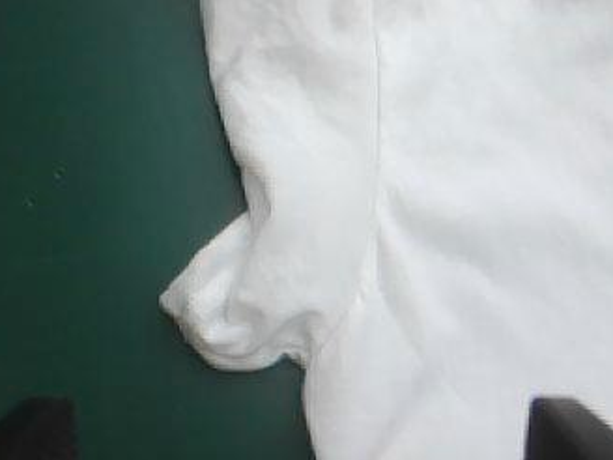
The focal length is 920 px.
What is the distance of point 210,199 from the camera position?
324mm

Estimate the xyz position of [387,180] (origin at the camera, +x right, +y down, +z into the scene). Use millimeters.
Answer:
(29, -18, 328)

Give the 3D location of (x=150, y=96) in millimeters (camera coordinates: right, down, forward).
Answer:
(-56, -48, 330)

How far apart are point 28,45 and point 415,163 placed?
145 millimetres

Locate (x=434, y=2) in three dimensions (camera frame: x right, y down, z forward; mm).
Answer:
(47, -84, 340)

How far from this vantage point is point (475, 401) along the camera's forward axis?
1.030 feet

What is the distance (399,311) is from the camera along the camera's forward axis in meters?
0.318

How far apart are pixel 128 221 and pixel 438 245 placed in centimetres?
10.9

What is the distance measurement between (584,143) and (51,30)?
0.643ft

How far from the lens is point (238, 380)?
1.026ft

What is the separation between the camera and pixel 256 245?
11.78 inches

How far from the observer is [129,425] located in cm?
30.8

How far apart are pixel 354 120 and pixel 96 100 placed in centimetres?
9.2

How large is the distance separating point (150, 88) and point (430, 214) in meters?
0.110

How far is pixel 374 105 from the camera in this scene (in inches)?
12.96

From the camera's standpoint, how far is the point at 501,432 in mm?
313

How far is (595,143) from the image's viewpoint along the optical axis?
13.14 inches

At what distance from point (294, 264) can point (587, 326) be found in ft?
0.345
